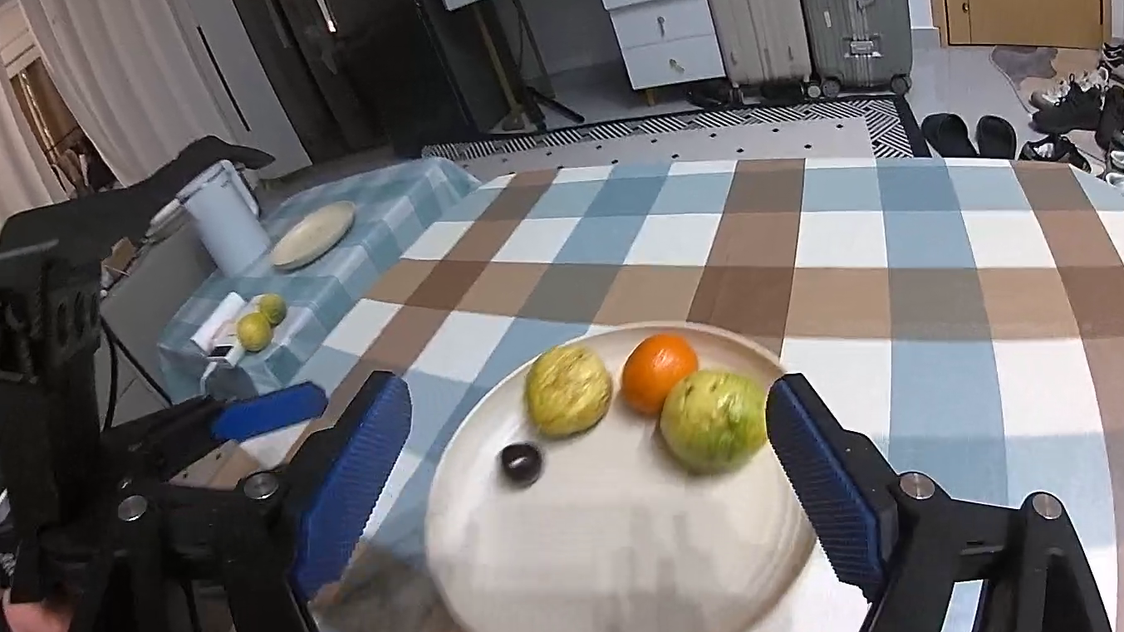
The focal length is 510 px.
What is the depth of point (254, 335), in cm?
62.1
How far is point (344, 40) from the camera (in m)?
2.05
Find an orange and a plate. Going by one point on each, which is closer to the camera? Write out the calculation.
Orange: pixel (664, 357), depth: about 25.0 cm
Plate: pixel (322, 226), depth: about 89.4 cm
Comparison: 25.0 < 89.4
Closer to the camera: orange
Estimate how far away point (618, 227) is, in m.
0.43
